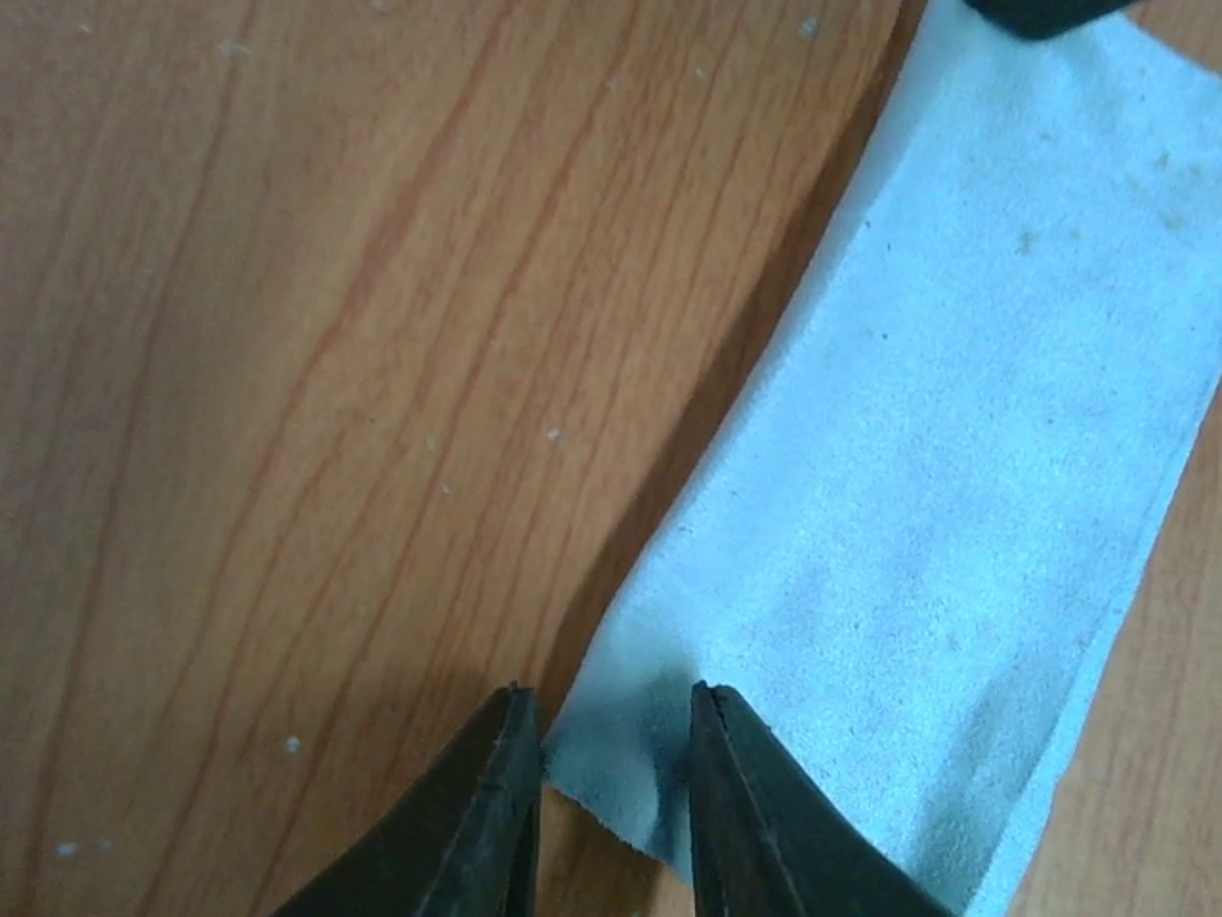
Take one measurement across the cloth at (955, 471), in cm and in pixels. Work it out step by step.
True size ~ 6.5 cm
Edge pixels: (753, 376), (1146, 562)
Size in pixels = sqrt((1146 - 753)**2 + (562 - 376)**2) = 435 px
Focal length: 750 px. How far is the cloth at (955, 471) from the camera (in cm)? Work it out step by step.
Depth = focal length * true size / size in pixels = 750 * 6.5 / 435 = 11.2 cm
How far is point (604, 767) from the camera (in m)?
0.097
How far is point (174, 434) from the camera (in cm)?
9.8
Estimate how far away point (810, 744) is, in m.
0.100
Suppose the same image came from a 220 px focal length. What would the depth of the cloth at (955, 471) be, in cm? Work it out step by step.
Depth = focal length * true size / size in pixels = 220 * 6.5 / 435 = 3.3 cm
